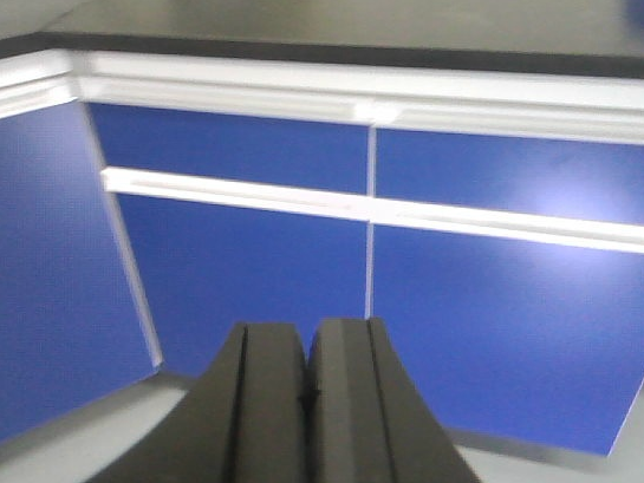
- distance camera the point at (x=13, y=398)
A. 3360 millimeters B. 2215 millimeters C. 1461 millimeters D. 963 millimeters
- D. 963 millimeters
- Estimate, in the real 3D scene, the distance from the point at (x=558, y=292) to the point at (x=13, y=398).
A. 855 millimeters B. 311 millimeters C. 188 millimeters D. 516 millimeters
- A. 855 millimeters
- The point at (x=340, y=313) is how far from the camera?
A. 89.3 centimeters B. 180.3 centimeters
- A. 89.3 centimeters
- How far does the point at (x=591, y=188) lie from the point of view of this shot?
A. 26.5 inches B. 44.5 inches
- A. 26.5 inches
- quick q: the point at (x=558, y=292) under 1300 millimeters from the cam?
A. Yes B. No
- A. Yes
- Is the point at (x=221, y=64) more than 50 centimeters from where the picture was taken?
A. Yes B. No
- A. Yes
